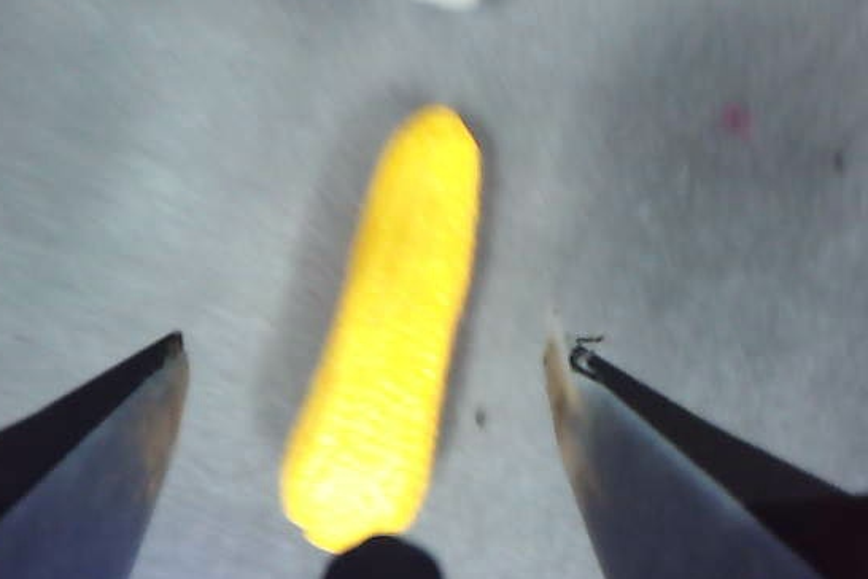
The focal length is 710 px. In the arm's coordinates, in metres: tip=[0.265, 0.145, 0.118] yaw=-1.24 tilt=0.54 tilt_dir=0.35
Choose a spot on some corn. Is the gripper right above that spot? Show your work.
Corn: pixel (390, 330)
Going straight down, the gripper lands at: (371, 347)
Gap right in the image ≈ 0.005 m
Gap up in the image ≈ 0.006 m
Image right, in the arm's axes = (cos(yaw), sin(yaw)) = (cos(-1.24), sin(-1.24)) = (0.325, -0.946)
Image up, in the arm's axes = (-sin(yaw), cos(yaw)) = (0.946, 0.325)
Move = gap right × image right + gap up × image up = 0.005 × (0.325, -0.946) + 0.006 × (0.946, 0.325) = (0.007, -0.003) m
Target = tip + move = (0.265, 0.145) + (0.007, -0.003) = (0.272, 0.142) m
Distance to move = √(0.007² + (-0.003)²) = 0.008 m
Lined up (within 0.02 m)? 0.008 < 0.02, so yes
